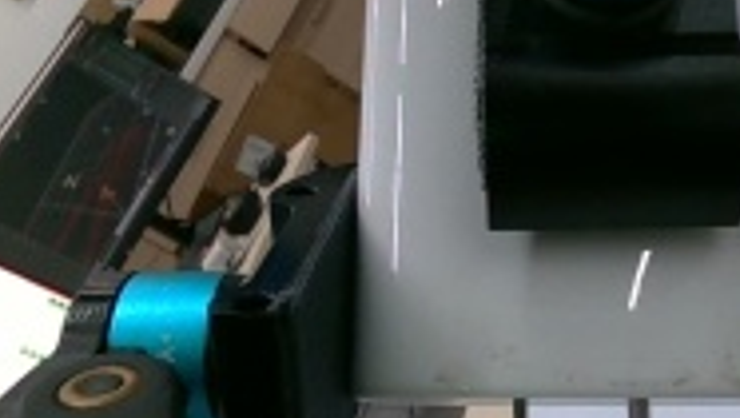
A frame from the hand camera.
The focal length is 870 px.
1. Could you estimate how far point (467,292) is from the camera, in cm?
Estimated at 9.1 cm.
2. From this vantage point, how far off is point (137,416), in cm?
Looks like 6.8 cm.
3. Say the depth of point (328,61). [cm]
That's 256.7 cm.
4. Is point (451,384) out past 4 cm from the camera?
yes
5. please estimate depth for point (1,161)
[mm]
That's 1671 mm.
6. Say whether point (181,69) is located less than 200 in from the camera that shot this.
yes
